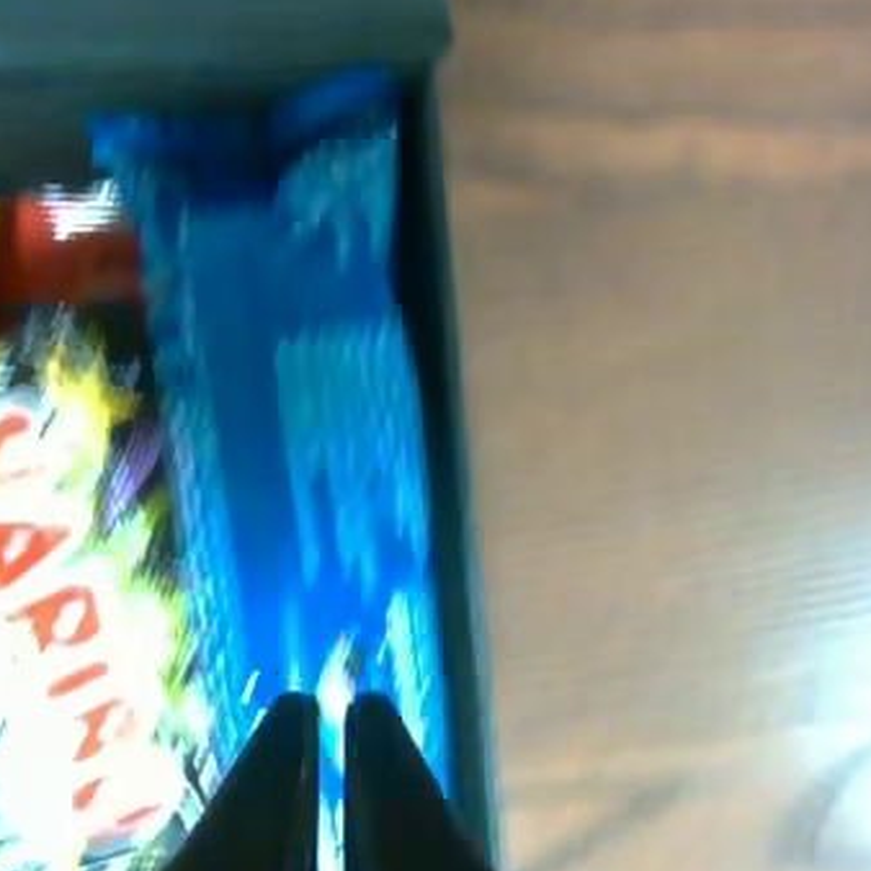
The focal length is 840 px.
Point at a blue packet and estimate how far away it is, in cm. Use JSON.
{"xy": [258, 191], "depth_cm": 14.4}
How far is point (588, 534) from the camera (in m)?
0.244
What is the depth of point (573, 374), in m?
0.237
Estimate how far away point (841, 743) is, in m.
0.275
